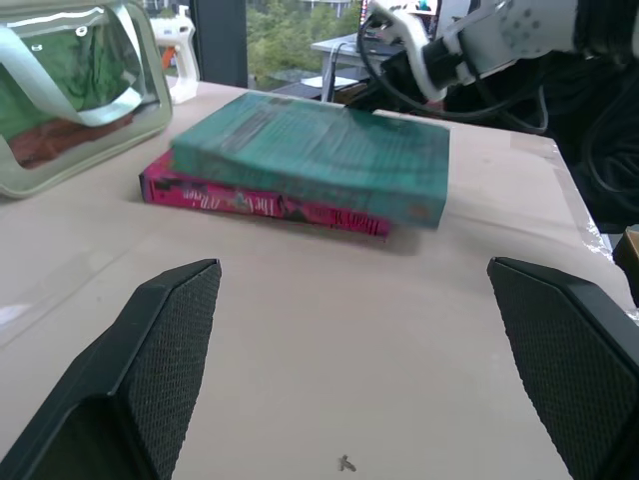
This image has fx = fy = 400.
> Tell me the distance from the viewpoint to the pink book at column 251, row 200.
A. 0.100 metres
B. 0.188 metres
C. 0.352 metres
C
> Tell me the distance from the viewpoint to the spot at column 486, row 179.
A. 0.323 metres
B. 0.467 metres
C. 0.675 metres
B
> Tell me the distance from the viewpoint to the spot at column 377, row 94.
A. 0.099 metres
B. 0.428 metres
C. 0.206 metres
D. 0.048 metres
B
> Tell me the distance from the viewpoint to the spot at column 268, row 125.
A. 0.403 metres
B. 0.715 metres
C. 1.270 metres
A
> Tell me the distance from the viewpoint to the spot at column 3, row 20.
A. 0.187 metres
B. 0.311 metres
B
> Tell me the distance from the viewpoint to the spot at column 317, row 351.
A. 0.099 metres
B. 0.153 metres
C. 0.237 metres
C
